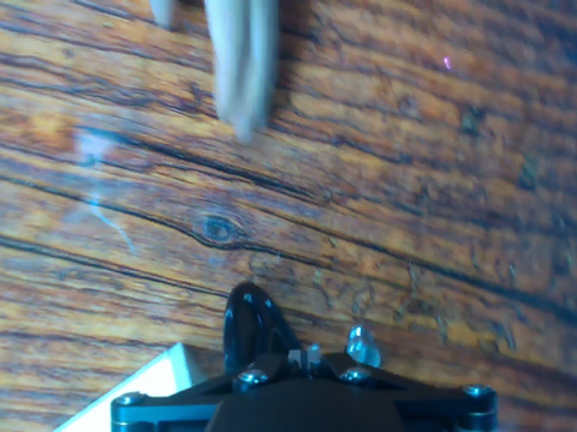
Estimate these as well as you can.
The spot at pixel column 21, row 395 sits 0.407 m from the camera.
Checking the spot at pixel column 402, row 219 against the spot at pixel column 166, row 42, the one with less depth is the spot at pixel column 166, row 42.
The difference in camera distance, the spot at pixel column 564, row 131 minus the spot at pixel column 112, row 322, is 0.071 m.
